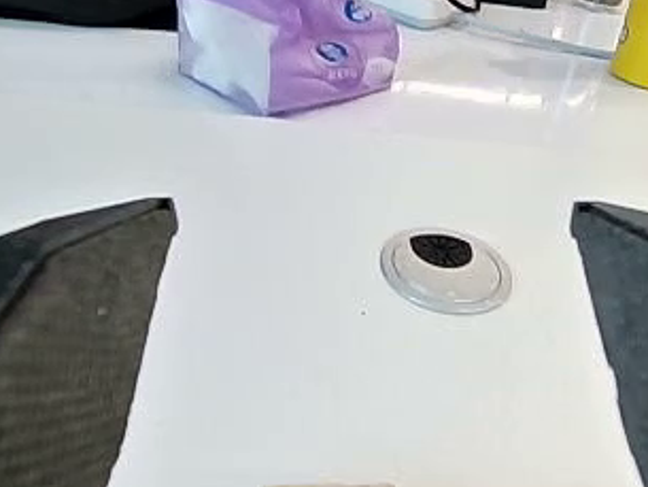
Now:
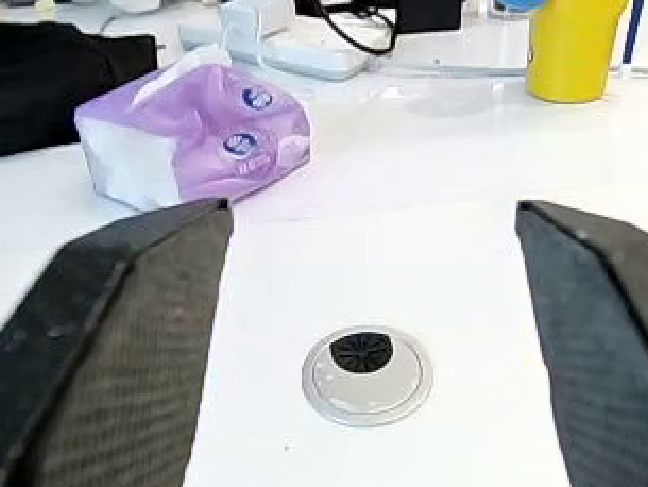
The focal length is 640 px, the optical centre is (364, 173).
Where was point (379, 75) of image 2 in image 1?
[462, 32]
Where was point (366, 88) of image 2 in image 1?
[449, 41]
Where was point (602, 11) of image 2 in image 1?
out of view
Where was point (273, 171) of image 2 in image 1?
[357, 86]
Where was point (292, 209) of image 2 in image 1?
[373, 123]
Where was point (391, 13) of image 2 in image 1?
out of view
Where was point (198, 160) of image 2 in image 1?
[292, 55]
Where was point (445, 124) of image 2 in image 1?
[527, 84]
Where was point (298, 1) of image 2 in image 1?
out of view
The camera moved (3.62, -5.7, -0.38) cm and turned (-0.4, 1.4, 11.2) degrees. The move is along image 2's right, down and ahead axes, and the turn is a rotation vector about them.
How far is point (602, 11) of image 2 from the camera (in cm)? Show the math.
Same point in image 1: out of view, so can't triangulate
Depth ~ 51.4 cm
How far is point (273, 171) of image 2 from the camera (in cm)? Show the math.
Same point in image 1: (357, 86)
Lens distortion: small
With the camera's turn undone = (357, 86) rotated by (0.4, -1.4, -11.2) degrees = (324, 86)
Shift in y = 86 - 171 = -85 px
Pixels from centre = 86 - 173 = -87 px
Depth = (focal length * move down - pixels from centre * move ahead) / shift = (640 * (-5.7) - (-87) * (-0.38)) / (-85) = (-3648 - 33.06) / (-85) = -3681.06 / (-85) = 43.3 cm
